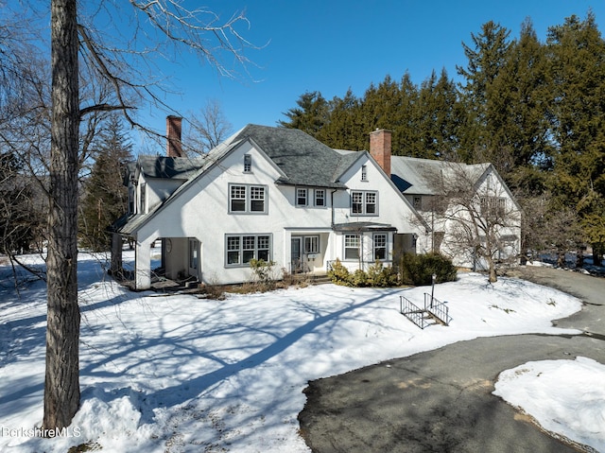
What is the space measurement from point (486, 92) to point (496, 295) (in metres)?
27.7

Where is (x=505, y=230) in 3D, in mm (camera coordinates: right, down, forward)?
(16834, 314, 29578)

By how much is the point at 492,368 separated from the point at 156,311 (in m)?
11.6

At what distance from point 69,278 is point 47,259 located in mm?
448

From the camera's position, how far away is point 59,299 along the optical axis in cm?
575

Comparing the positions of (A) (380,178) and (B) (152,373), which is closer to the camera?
(B) (152,373)

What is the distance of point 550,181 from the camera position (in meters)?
28.8

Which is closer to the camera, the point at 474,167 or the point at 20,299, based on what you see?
the point at 20,299

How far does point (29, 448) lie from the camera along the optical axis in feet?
17.8

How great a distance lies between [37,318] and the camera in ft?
42.5

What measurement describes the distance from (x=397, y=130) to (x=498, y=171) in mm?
14728

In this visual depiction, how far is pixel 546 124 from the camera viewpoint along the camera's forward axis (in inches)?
1226

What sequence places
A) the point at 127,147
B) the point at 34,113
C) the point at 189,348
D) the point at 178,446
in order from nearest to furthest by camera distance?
the point at 178,446, the point at 34,113, the point at 189,348, the point at 127,147

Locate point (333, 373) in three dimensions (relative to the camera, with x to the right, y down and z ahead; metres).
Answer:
(0.82, 3.91, 9.51)

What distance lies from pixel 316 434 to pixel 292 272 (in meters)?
14.9

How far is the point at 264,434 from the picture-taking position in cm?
643

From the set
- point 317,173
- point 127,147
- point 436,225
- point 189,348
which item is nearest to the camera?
point 189,348

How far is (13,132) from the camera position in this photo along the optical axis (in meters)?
6.46

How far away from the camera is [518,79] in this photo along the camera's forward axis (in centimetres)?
3394

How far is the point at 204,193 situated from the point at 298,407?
13077 millimetres

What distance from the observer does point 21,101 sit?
689 centimetres

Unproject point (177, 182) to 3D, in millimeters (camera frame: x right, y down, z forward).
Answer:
(-6867, -2436, 19531)
